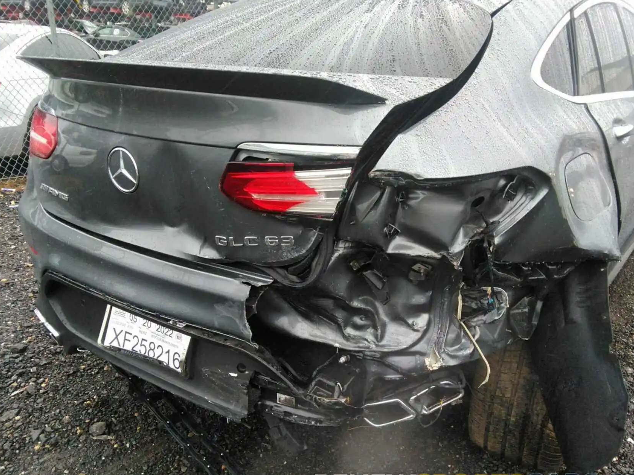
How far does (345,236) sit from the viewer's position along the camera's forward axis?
4.53ft

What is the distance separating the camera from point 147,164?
1537 mm

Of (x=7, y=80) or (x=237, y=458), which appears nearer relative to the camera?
(x=237, y=458)

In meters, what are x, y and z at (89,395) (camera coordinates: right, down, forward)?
(-1.05, 0.73, 2.36)

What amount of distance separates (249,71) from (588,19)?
1.69m

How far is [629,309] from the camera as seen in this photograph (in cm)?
318

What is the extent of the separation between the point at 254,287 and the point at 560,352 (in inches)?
39.2

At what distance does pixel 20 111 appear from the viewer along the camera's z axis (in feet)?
16.8

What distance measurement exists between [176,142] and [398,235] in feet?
2.25

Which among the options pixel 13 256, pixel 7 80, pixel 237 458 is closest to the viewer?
pixel 237 458

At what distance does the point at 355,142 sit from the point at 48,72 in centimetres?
122

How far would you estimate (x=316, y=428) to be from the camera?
2.16 meters

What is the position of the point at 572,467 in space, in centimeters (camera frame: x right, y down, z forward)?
(85, 77, 168)

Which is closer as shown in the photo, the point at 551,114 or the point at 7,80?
the point at 551,114

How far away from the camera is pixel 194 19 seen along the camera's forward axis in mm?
2430

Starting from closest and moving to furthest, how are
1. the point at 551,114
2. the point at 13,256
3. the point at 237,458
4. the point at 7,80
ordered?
the point at 551,114
the point at 237,458
the point at 13,256
the point at 7,80

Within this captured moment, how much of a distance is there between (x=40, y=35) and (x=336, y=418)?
5534mm

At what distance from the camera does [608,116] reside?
6.67ft

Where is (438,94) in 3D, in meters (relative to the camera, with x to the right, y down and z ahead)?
(0.36, -0.42, 1.49)

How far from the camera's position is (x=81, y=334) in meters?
1.87

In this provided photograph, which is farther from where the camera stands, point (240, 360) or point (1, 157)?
point (1, 157)

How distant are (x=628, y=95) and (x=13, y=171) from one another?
563 centimetres

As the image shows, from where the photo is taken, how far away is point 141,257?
63.2 inches
